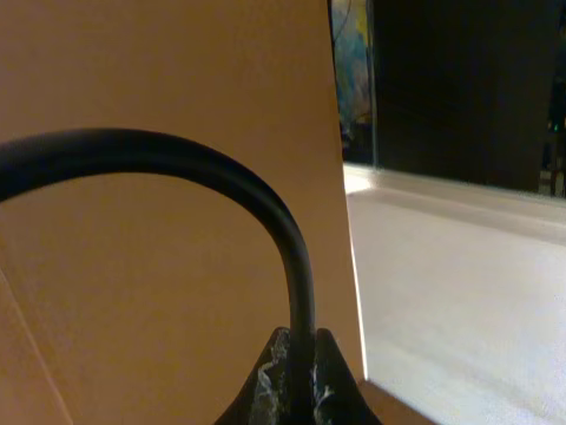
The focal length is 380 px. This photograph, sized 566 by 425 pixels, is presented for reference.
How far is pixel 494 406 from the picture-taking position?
0.515 m

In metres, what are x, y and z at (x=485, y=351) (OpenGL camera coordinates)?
(0.275, -0.188, -0.498)

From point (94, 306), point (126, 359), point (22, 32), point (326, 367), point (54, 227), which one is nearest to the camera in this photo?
point (326, 367)

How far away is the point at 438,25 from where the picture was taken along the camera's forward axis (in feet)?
2.206

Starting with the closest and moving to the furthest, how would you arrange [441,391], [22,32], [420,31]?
[22,32] → [441,391] → [420,31]

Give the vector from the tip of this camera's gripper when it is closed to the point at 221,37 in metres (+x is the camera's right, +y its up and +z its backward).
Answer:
(-0.061, 0.193, -0.256)

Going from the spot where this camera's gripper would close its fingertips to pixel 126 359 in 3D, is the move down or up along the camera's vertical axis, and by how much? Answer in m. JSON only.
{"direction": "down", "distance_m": 0.110}

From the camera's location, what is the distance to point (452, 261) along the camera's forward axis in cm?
49.1

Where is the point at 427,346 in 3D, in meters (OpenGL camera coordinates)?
(0.223, -0.206, -0.574)

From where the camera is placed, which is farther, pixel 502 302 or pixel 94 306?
pixel 502 302

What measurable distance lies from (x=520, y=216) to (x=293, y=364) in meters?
0.416

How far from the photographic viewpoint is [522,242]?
410 mm

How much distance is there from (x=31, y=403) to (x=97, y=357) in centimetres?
6.3

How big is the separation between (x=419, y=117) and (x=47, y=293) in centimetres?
64.2

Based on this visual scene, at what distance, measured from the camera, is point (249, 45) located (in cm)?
36.6

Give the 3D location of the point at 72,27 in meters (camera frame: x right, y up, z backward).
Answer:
(-0.157, 0.138, -0.296)

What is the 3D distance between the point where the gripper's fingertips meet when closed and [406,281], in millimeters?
506

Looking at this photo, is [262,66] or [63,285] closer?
[63,285]

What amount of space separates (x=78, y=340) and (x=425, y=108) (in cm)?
65.9

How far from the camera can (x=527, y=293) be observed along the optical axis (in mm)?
425

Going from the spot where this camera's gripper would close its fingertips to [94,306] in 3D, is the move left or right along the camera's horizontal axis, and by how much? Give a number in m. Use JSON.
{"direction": "left", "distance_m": 0.175}

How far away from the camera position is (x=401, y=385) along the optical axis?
2.114 feet

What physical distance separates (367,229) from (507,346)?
0.246 metres

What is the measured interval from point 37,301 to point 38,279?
0.067ft

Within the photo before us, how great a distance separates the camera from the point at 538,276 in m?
0.410

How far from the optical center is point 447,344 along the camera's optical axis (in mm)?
543

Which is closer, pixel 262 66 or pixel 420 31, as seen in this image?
pixel 262 66
